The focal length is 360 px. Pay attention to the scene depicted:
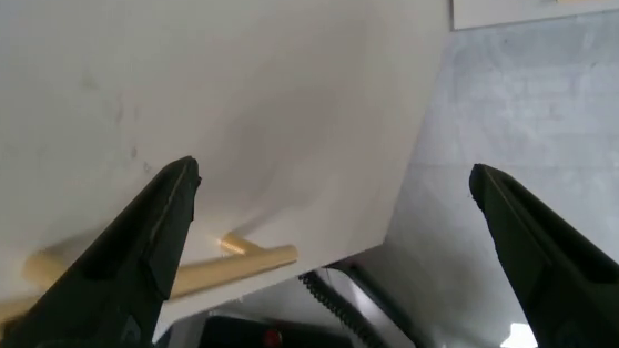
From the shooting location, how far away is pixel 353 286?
20.42 inches

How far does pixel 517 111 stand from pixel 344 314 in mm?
479

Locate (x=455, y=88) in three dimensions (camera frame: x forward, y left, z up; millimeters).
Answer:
(701, -280, 166)

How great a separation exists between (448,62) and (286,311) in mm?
551

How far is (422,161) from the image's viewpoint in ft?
2.353

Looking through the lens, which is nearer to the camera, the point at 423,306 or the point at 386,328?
the point at 386,328

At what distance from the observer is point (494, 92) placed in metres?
0.677

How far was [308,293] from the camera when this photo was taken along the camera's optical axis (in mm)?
533

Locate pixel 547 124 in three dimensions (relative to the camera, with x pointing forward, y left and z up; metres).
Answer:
(0.645, -0.424, 0.088)

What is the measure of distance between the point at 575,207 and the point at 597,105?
178 millimetres

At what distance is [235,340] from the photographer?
1.834ft

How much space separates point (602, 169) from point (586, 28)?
24.7cm

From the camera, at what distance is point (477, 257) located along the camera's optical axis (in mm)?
676

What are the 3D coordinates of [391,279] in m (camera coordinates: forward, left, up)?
(0.741, -0.167, -0.218)

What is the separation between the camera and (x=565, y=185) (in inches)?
24.92

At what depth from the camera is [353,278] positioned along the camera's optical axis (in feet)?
1.763

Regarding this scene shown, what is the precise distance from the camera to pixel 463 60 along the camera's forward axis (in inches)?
27.57

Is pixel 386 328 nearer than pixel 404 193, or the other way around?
pixel 386 328

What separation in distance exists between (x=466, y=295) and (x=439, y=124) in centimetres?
33.4
